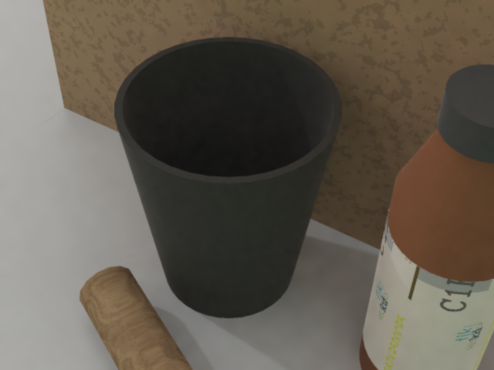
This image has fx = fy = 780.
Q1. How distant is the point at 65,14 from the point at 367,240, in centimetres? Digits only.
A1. 18.5

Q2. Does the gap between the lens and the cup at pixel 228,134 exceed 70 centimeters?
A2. no

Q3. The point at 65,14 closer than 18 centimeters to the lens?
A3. no

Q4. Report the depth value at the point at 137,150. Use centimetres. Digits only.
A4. 27.2

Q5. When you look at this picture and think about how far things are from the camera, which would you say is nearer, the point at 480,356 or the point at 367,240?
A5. point at 480,356

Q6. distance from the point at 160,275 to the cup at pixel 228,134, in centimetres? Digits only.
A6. 7.2

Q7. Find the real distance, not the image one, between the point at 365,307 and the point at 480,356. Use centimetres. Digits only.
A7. 6.3

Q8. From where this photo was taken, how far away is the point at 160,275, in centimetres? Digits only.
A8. 35.6

